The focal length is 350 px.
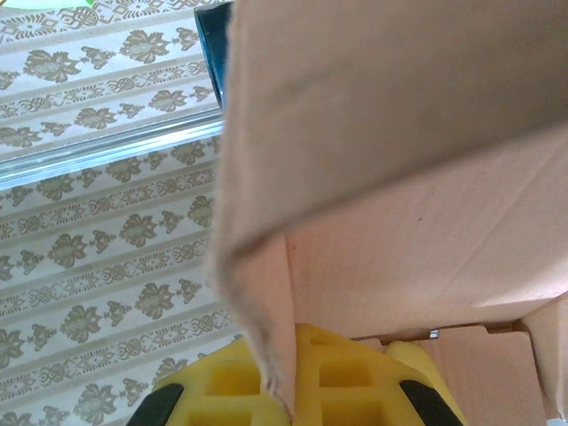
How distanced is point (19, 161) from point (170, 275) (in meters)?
0.365

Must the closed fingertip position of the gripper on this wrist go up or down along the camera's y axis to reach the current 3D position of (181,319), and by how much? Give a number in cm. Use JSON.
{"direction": "down", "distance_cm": 16.5}

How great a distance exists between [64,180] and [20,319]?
0.885ft

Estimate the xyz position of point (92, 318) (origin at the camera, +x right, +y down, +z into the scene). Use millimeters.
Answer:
(-358, 195, 634)

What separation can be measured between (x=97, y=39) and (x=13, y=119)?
228 mm

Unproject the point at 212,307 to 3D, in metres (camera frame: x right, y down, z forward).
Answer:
(-0.140, 0.179, 0.655)

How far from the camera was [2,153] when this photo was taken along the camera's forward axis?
64.0cm

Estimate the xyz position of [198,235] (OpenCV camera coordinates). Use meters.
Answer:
(-0.175, 0.045, 0.687)

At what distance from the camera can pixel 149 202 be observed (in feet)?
2.284

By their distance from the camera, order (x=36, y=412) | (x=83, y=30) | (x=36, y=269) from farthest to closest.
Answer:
1. (x=36, y=269)
2. (x=36, y=412)
3. (x=83, y=30)

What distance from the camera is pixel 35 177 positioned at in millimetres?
682

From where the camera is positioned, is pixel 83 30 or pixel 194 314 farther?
pixel 194 314

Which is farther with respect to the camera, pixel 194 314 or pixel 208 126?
pixel 208 126

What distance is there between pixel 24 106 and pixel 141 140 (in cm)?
19.7

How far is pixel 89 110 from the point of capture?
1.997 feet

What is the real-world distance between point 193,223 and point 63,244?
25.1 centimetres

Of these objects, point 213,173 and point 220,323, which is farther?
point 213,173

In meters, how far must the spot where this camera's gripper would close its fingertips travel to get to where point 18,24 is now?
0.540

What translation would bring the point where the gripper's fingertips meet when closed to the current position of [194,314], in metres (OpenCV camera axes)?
(-0.174, 0.156, 0.556)

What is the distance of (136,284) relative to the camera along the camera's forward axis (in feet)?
2.149

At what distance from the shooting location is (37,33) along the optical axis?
44.2 cm

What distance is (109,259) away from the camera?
0.663 m

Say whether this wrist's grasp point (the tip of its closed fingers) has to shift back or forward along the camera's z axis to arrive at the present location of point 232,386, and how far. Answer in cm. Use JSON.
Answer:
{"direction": "back", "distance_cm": 2.0}

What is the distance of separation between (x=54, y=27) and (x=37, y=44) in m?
0.038

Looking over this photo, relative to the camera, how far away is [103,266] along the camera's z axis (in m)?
0.658

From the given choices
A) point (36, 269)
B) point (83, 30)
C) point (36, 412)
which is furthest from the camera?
point (36, 269)

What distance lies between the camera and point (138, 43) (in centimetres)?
50.6
